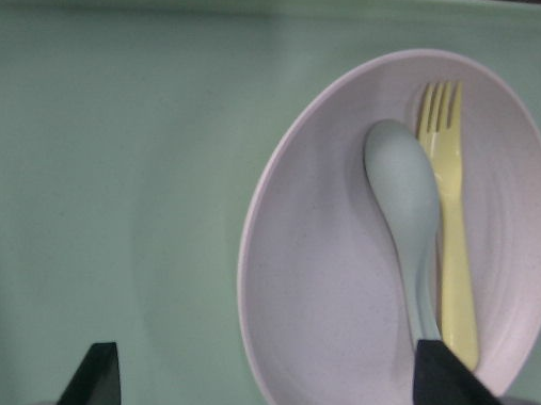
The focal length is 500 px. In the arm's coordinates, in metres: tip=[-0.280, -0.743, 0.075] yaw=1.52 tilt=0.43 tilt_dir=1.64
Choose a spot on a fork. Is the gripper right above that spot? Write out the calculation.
Fork: pixel (440, 113)
Where the gripper would land: (193, 300)
Offset right in the picture ≈ 0.133 m
Offset up in the picture ≈ 0.083 m
Picture right, in the arm's axes = (cos(yaw), sin(yaw)) = (cos(1.52), sin(1.52)) = (0.051, 0.999)
Picture up, in the arm's axes = (-sin(yaw), cos(yaw)) = (-0.999, 0.051)
Move = offset right × picture right + offset up × picture up = 0.133 × (0.051, 0.999) + 0.083 × (-0.999, 0.051) = (-0.076, 0.137) m
Target = tip + move = (-0.280, -0.743) + (-0.076, 0.137) = (-0.356, -0.606) m
Distance to move = √((-0.076)² + 0.137²) = 0.157 m
Lined up (within 0.02 m)? 0.157 ≥ 0.02, so no
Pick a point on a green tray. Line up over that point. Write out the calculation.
Green tray: pixel (84, 129)
Where the gripper would land: (193, 300)
Offset right in the picture ≈ -0.043 m
Offset up in the picture ≈ 0.075 m
Picture right, in the arm's axes = (cos(yaw), sin(yaw)) = (cos(1.52), sin(1.52)) = (0.051, 0.999)
Picture up, in the arm's axes = (-sin(yaw), cos(yaw)) = (-0.999, 0.051)
Move = offset right × picture right + offset up × picture up = -0.043 × (0.051, 0.999) + 0.075 × (-0.999, 0.051) = (-0.077, -0.039) m
Target = tip + move = (-0.280, -0.743) + (-0.077, -0.039) = (-0.357, -0.782) m
Distance to move = √((-0.077)² + (-0.039)²) = 0.086 m
Already lined up (within 0.02 m)? 0.086 ≥ 0.02, so no
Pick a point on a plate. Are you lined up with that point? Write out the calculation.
Plate: pixel (323, 322)
Where the gripper would land: (193, 300)
Offset right in the picture ≈ 0.067 m
Offset up in the picture ≈ -0.020 m
Picture right, in the arm's axes = (cos(yaw), sin(yaw)) = (cos(1.52), sin(1.52)) = (0.051, 0.999)
Picture up, in the arm's axes = (-sin(yaw), cos(yaw)) = (-0.999, 0.051)
Move = offset right × picture right + offset up × picture up = 0.067 × (0.051, 0.999) + (-0.020) × (-0.999, 0.051) = (0.023, 0.066) m
Target = tip + move = (-0.280, -0.743) + (0.023, 0.066) = (-0.257, -0.677) m
Distance to move = √(0.023² + 0.066²) = 0.070 m
Lined up (within 0.02 m)? 0.070 ≥ 0.02, so no
